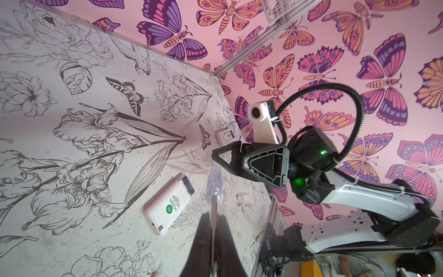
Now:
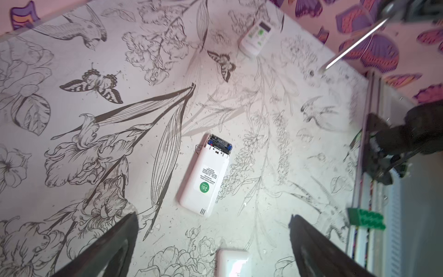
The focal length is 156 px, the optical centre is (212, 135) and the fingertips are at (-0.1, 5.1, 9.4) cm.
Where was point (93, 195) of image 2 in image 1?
[84, 164]
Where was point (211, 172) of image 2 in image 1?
[177, 201]
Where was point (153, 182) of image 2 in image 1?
[133, 184]
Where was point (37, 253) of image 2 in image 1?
[4, 183]
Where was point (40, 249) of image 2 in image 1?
[9, 182]
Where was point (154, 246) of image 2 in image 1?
[108, 239]
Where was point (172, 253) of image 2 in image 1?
[119, 254]
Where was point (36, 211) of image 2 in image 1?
[30, 146]
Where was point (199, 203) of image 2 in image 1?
[161, 219]
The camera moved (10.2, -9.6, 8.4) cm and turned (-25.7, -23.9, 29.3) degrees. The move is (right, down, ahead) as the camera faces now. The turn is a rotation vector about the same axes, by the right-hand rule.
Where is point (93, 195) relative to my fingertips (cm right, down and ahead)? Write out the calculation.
Match in image 1: (84, 164)
Lens distortion: small
With the camera's turn undone = (84, 164) rotated by (25.7, 23.9, -29.3) degrees = (177, 128)
Parallax in x = 177 - 93 = 84 px
Pixels from centre = 177 - 212 = -35 px
Depth = (focal length * move right - pixels from centre * move ahead) / parallax = (156 * 10.2 - (-35) * 8.4) / 84 = (1591.2 - (-294)) / 84 = 1885.2 / 84 = 22.4 cm
Right of the camera: about -17.2 cm
Down from the camera: about 8.1 cm
From the fingertips = (right, down, depth) - fingertips = (-17.2, 8.1, 22.4) - (-0.1, 5.1, 9.4) = (-17.1, 3.0, 13.0) cm
If I closed now, would that point be between the fingertips? no
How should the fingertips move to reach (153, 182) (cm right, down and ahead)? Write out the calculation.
Match in image 1: (133, 184)
Lens distortion: small
With the camera's turn undone = (133, 184) rotated by (25.7, 23.9, -29.3) degrees = (217, 125)
Parallax in x = 217 - 153 = 64 px
Pixels from centre = 217 - 212 = 5 px
Depth = (focal length * move right - pixels from centre * move ahead) / parallax = (156 * 10.2 - 5 * 8.4) / 64 = (1591.2 - 42) / 64 = 1549.2 / 64 = 24.2 cm
Right of the camera: about -9.2 cm
Down from the camera: about 6.9 cm
From the fingertips = (right, down, depth) - fingertips = (-9.2, 6.9, 24.2) - (-0.1, 5.1, 9.4) = (-9.1, 1.8, 14.8) cm
If I closed now, would that point be between the fingertips? no
